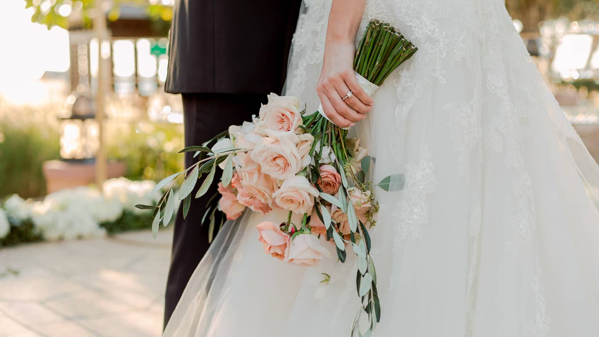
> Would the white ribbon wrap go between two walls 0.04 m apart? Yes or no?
no
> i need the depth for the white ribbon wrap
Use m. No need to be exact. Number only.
1.6
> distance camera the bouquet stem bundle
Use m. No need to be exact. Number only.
1.6
